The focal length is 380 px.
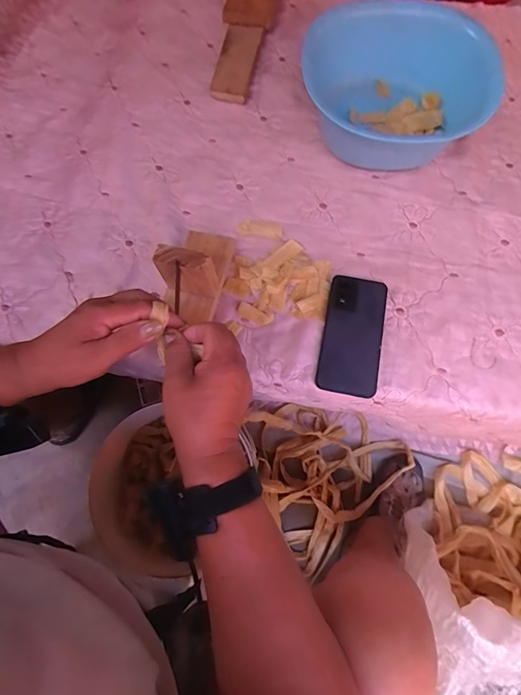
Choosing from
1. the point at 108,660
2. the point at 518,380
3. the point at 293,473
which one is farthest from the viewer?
the point at 293,473

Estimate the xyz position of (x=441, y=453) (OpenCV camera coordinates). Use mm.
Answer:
(390, 227, 815)

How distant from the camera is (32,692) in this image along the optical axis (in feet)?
0.658

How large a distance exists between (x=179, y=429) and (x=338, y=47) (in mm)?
607

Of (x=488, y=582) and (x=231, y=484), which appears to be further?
(x=488, y=582)

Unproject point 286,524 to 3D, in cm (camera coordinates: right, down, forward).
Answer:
(5.5, 37.0, 78.9)

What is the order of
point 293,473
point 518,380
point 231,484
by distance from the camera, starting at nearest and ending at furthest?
point 231,484
point 518,380
point 293,473

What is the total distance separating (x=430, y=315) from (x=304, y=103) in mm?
420

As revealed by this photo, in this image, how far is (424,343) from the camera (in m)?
0.508

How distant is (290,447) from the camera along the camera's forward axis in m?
0.824

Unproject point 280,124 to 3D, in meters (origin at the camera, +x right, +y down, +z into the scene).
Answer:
(0.034, -0.374, 0.635)

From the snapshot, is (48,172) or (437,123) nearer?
(437,123)

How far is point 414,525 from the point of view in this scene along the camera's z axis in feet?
2.097

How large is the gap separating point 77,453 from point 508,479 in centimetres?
94.9

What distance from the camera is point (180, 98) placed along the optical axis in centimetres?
66.1

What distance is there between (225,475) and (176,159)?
21.34 inches

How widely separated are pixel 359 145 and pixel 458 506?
720 mm

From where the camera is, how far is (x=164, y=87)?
0.667 m

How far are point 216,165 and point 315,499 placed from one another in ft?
2.172

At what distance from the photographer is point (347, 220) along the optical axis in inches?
22.51

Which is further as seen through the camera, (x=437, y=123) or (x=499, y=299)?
(x=437, y=123)

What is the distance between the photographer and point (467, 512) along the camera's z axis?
0.778 metres

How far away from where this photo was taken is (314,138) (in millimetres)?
617
